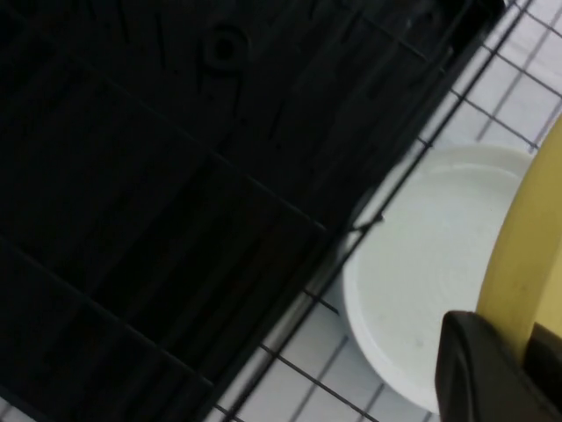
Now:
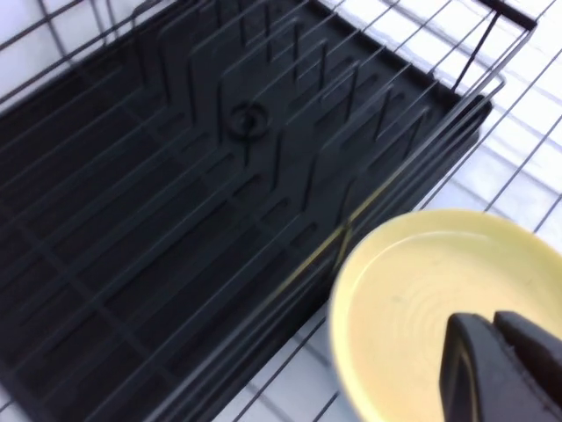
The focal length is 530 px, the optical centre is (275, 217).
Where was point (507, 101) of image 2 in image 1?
out of view
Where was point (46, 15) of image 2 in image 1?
out of view
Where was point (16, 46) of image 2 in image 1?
out of view
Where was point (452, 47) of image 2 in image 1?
out of view
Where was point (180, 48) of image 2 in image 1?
out of view
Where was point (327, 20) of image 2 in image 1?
out of view
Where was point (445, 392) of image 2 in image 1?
on the gripper
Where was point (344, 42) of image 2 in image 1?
out of view
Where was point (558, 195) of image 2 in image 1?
out of view
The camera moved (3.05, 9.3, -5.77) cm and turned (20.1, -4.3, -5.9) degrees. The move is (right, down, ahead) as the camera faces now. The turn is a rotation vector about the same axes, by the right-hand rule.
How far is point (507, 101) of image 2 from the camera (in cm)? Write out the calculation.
In image 1: out of view, so can't triangulate
Estimated depth: about 53.3 cm
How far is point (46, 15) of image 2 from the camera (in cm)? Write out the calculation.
In image 1: out of view, so can't triangulate
Estimated depth: about 42.3 cm
